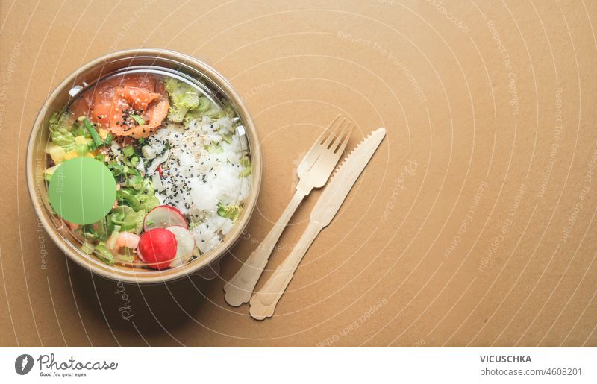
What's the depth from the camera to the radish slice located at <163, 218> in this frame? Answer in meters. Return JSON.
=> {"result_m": 0.444}
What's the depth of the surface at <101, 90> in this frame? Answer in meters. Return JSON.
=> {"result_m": 0.449}
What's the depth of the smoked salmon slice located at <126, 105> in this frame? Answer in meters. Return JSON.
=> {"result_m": 0.448}
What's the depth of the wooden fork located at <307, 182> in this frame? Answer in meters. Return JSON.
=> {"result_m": 0.481}
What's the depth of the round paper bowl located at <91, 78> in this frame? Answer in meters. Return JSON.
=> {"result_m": 0.443}
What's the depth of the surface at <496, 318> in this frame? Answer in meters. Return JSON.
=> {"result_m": 0.498}
